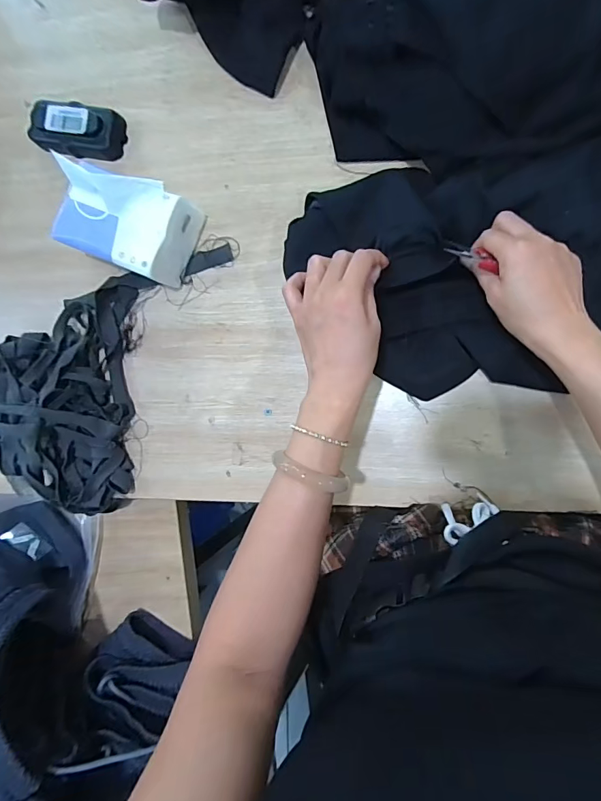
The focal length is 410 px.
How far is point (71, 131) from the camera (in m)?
0.440
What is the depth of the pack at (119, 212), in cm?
41.7
